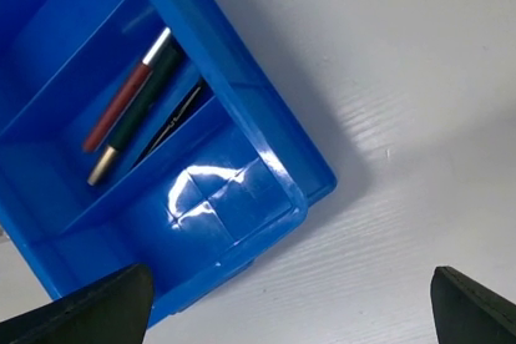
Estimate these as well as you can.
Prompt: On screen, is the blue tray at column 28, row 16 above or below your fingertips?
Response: In the frame, the blue tray at column 28, row 16 is above the fingertips.

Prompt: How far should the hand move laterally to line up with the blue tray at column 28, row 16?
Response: Best guess: 21.6 centimetres left.

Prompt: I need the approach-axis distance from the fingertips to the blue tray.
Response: Something like 27.9 centimetres.

